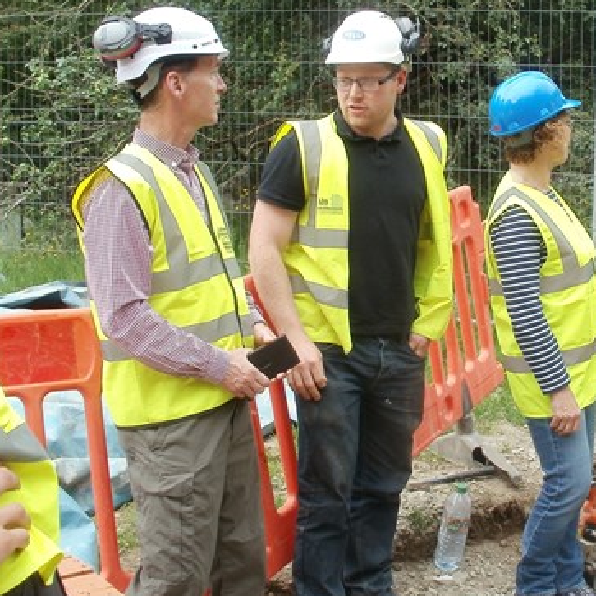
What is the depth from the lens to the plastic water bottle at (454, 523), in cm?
435.9
